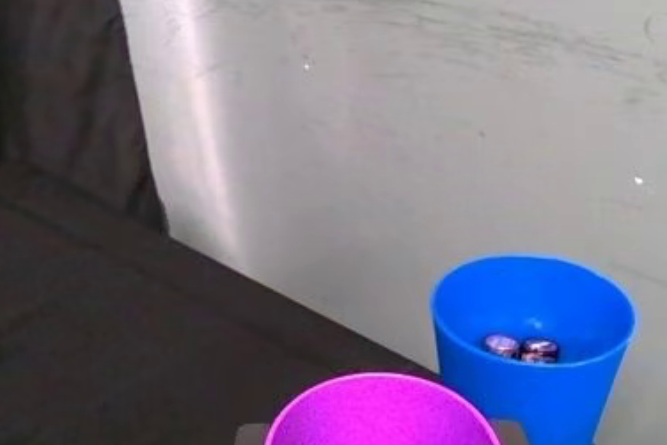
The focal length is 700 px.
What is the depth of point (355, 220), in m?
0.884
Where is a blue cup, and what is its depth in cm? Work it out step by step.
Position in the image: (561, 410)
Edge pixels: (435, 332), (608, 394)
Span in pixels = sqrt((608 - 435)^2 + (394 - 332)^2) = 184 px
True span ≈ 5.4 cm
Distance from the camera = focal length * true span / span in pixels = 700 * 5.4 / 184 = 20.5 cm
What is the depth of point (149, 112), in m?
1.150
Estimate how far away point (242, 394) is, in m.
0.450
